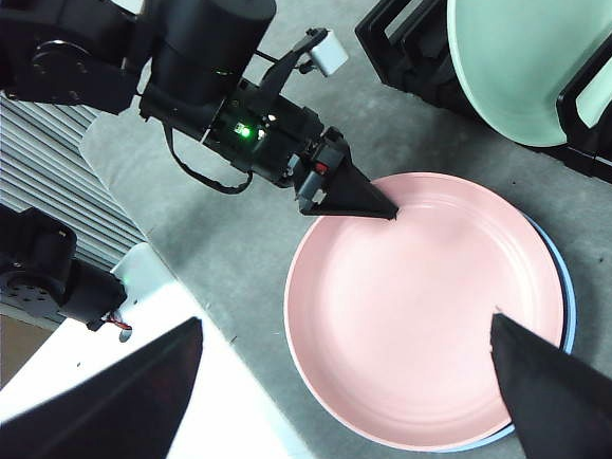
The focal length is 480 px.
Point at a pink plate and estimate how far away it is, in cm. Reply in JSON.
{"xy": [423, 303], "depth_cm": 38.8}
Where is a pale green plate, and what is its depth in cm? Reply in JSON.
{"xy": [539, 38], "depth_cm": 37.3}
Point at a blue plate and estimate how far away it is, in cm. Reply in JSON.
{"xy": [569, 303], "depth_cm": 33.0}
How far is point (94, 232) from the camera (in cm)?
166.1
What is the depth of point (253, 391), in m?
0.430
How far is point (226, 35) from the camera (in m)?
0.274
